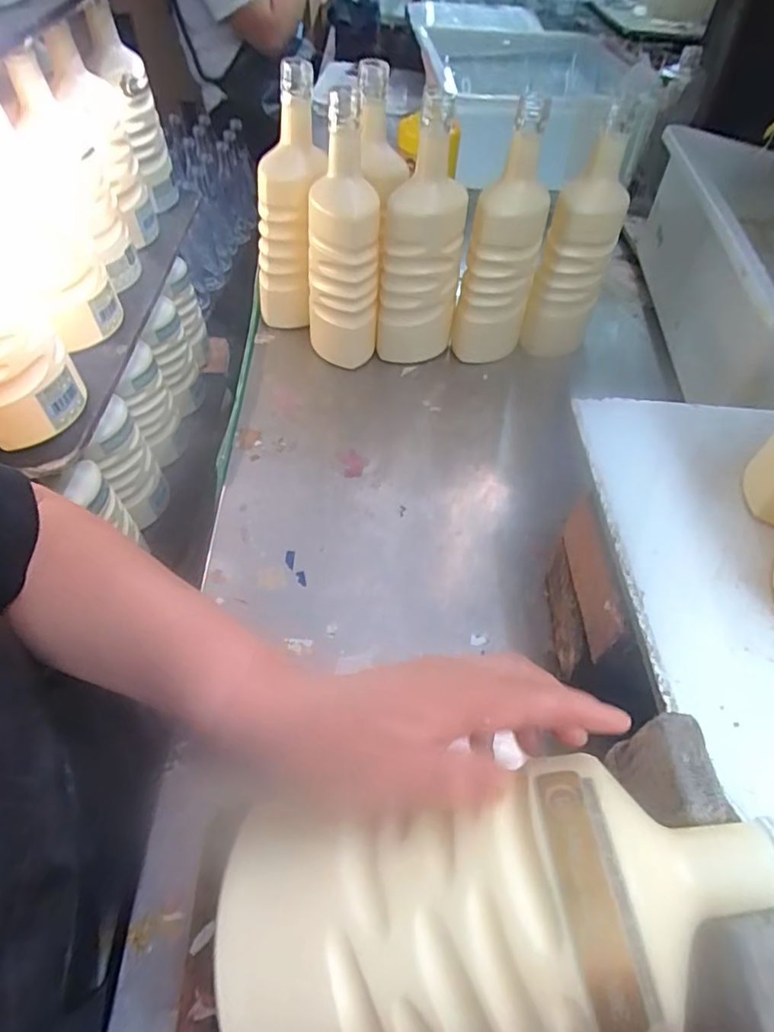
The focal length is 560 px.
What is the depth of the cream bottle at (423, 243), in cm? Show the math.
Opposite edges: (440, 92), (408, 364)
True span ≈ 30.0 cm
Span in the image = √((440 − 408)² + (364 − 92)²) = 274 px
Distance from the camera = focal length × true span / span in the image = 560 × 30.0 / 274 = 61.3 cm
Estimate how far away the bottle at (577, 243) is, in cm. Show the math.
Opposite edges: (626, 98), (539, 358)
True span ≈ 30.6 cm
Span in the image = √((626 − 539)² + (358 − 98)²) = 274 px
Distance from the camera = focal length × true span / span in the image = 560 × 30.6 / 274 = 62.5 cm
